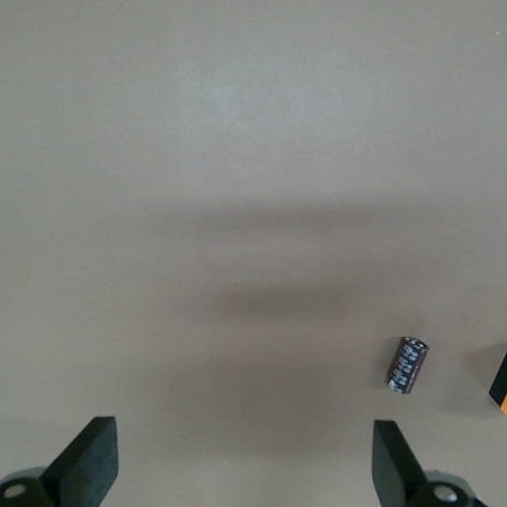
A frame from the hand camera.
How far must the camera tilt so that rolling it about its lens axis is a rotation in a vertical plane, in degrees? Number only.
77
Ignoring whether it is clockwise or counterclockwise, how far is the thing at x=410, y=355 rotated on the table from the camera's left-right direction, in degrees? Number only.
70
